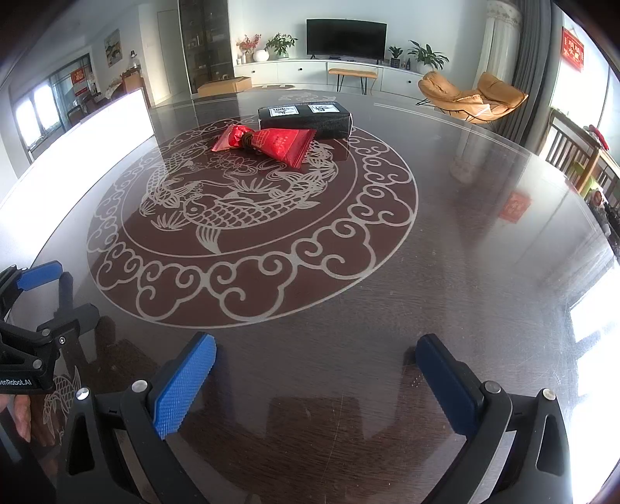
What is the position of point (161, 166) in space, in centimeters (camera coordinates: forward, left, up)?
(24.4, 20.3, 13.1)

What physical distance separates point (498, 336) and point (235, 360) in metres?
0.16

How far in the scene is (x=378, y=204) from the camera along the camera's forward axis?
0.605 feet

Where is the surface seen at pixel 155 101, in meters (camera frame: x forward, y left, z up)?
(2.665, 2.785, 2.847)

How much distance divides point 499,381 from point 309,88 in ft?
9.85

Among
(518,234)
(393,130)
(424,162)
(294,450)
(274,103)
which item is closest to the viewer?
(294,450)

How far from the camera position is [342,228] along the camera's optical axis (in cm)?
16.8

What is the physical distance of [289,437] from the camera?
0.09 m

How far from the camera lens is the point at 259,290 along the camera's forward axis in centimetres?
13.9

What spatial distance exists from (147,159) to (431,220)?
1.234ft

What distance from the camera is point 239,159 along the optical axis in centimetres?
23.3

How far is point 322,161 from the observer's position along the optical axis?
22.5cm

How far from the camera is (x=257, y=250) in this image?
0.513ft

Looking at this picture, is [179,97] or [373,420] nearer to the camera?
[373,420]

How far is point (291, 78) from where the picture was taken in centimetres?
215.6

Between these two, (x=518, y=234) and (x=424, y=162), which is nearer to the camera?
(x=518, y=234)

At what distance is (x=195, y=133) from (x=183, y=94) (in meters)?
3.94

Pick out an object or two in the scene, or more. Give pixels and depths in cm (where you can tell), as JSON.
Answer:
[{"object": "tv", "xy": [345, 37]}, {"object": "black box", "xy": [306, 120], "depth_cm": 23.3}, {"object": "orange chair", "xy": [471, 97]}, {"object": "red packet", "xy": [271, 143], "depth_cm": 20.9}]
